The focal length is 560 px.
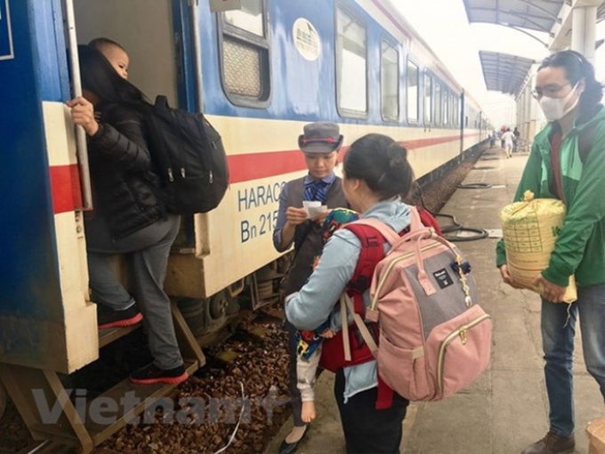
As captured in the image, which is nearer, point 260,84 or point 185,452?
point 185,452

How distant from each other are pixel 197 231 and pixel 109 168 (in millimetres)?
617

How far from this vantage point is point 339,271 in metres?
1.66

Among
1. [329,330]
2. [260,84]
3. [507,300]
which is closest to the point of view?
[329,330]

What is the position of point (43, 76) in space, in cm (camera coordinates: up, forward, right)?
(57, 211, -98)

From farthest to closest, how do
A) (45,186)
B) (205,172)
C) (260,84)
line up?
1. (260,84)
2. (205,172)
3. (45,186)

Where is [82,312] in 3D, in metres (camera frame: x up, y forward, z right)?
(-0.36, 2.33, -0.92)

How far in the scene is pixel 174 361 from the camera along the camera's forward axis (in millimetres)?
3049

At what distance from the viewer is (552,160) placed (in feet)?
7.97

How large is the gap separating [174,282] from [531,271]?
1.86 m

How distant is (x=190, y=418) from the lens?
3.32m

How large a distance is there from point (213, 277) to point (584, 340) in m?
1.89

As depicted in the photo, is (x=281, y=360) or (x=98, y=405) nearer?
(x=98, y=405)

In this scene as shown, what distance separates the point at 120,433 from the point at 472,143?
29674 millimetres

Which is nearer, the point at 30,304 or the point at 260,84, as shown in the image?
the point at 30,304

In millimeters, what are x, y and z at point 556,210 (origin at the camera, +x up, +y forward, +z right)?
(69, 2346, 1069)

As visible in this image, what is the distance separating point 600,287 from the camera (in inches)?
90.9

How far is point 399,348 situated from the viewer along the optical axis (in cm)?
163

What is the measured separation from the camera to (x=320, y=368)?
3.93m

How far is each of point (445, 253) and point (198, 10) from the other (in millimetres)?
1957

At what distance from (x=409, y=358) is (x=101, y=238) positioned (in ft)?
5.80

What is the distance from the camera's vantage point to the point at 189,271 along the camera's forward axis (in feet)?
10.2

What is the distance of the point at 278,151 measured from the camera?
3910 millimetres
